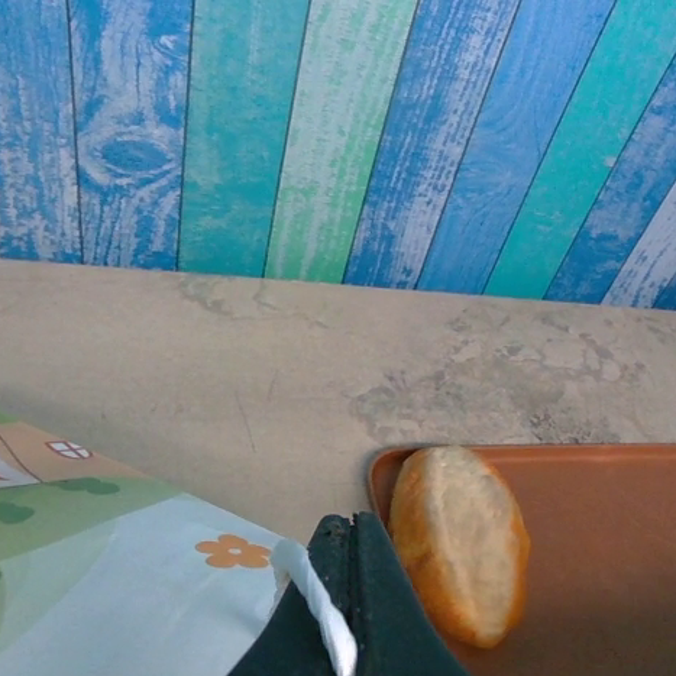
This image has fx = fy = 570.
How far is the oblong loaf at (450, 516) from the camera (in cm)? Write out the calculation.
Physical size: about 13.1 cm
Edge pixels: (417, 451), (509, 629)
Size in pixels = sqrt((509 - 417)^2 + (629 - 451)^2) = 200 px
Depth = focal length * physical size / size in pixels = 570 * 13.1 / 200 = 37.3 cm
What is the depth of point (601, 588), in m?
0.422
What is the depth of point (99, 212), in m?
0.555
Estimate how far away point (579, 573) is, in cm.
42.7
